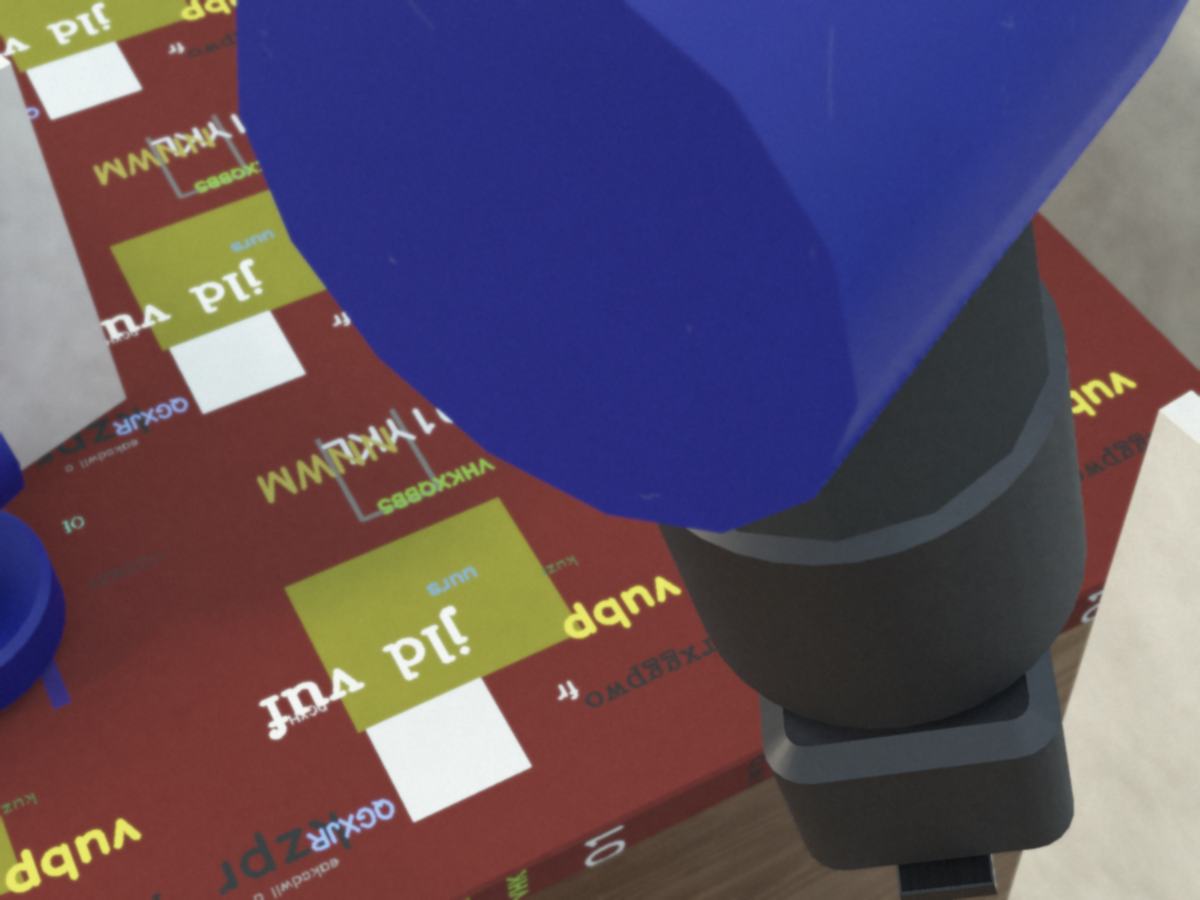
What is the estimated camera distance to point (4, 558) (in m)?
0.858

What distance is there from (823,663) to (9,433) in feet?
2.304

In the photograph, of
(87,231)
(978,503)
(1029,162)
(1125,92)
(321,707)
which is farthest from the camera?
(87,231)

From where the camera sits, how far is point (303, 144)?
223 millimetres

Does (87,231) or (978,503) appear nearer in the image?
(978,503)

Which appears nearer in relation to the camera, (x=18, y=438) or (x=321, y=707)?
(x=321, y=707)

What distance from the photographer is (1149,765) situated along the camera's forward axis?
26.83 inches

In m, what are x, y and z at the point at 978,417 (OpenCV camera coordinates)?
(0.053, -0.005, 0.260)

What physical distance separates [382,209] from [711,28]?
0.198ft

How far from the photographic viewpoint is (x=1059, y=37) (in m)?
0.209

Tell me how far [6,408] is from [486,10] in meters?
0.773

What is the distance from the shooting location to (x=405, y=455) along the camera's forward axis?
0.937 meters

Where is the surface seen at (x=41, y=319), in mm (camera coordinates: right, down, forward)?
(-270, -63, 892)

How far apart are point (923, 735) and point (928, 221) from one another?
0.470 feet

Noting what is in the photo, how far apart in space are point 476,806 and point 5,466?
9.87 inches

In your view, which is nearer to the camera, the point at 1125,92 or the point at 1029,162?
the point at 1029,162

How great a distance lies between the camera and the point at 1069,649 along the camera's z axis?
1670 millimetres

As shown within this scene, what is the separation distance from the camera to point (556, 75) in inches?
7.36

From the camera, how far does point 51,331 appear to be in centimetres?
90.1

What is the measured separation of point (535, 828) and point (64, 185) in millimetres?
509

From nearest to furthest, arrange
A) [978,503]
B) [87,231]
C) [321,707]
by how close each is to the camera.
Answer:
1. [978,503]
2. [321,707]
3. [87,231]

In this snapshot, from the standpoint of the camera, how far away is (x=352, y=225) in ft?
0.751

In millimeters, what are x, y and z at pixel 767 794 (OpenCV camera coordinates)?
(144, 296, 1585)
